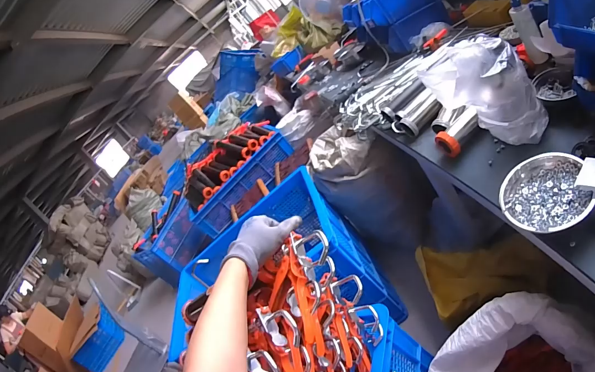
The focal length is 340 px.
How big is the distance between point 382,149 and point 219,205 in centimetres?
112.7

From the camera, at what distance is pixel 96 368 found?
2.604 m

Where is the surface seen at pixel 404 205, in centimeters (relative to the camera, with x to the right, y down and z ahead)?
(41.1, 7.3, 126.5)

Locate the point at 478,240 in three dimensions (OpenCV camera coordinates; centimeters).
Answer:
(59.3, 17.3, 99.4)

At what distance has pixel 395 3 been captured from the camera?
122.9 cm

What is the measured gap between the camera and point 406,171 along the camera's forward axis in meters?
1.254

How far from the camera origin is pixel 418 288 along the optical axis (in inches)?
46.28

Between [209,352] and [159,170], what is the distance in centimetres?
373.9

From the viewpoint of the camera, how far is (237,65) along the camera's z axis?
406.6 centimetres

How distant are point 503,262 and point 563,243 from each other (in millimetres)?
553

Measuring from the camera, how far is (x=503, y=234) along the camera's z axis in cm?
96.8

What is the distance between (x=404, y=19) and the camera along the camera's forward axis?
1.267 m

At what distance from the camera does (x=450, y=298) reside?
2.984 feet

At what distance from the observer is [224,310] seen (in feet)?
1.207

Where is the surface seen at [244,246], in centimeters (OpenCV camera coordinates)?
(-7.5, 8.4, 47.0)

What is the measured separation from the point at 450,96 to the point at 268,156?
59.16 inches
